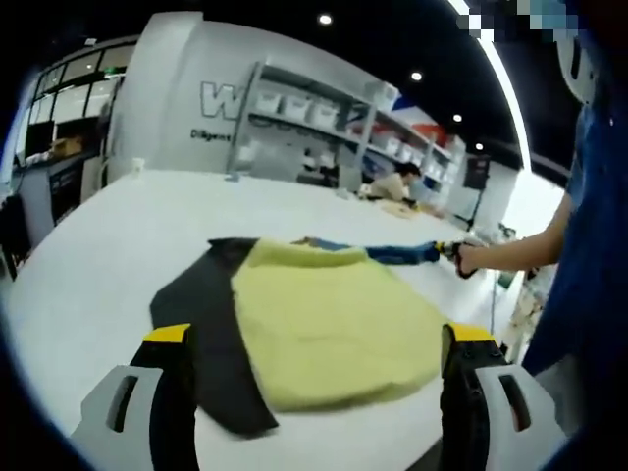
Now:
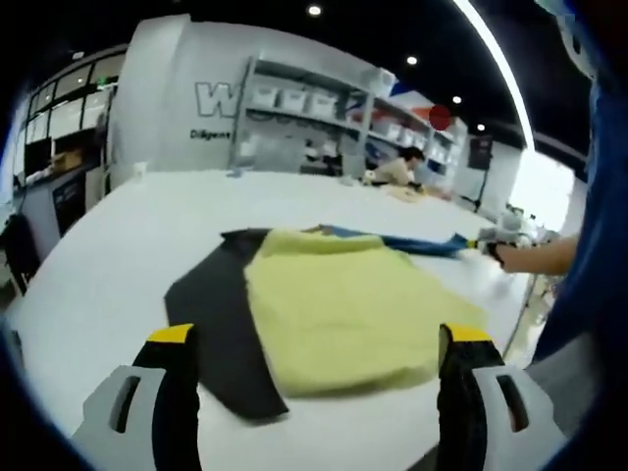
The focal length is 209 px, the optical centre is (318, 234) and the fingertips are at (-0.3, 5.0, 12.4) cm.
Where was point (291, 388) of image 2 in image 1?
[280, 402]
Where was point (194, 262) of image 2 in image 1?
[181, 269]
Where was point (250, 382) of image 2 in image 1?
[238, 395]
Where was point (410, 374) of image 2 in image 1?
[395, 389]
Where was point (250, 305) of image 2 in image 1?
[237, 317]
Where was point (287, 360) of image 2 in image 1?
[275, 374]
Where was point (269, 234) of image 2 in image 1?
[256, 243]
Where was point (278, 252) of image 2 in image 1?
[264, 263]
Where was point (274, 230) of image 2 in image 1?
[261, 240]
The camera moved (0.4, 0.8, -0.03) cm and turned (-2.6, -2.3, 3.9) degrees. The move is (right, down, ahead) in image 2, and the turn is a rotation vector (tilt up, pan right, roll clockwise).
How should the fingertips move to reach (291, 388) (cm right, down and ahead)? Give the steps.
Same point in image 1: (280, 402)
Lens distortion: too large to triangulate
Depth: about 15.9 cm
Right of the camera: about -2.5 cm
Down from the camera: about 14.6 cm
Offset = (right, down, depth) - fingertips = (-2.5, 14.6, 15.9) - (-0.3, 5.0, 12.4) = (-2.2, 9.6, 3.5) cm
Would closing now pinch that exact spot? no
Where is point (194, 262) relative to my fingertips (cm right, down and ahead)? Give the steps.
Same point in image 1: (181, 269)
Lens distortion: too large to triangulate
Depth: about 29.9 cm
Right of the camera: about -20.4 cm
Down from the camera: about 4.5 cm
Offset = (right, down, depth) - fingertips = (-20.4, 4.5, 29.9) - (-0.3, 5.0, 12.4) = (-20.1, -0.5, 17.5) cm
Would closing now pinch that exact spot? no
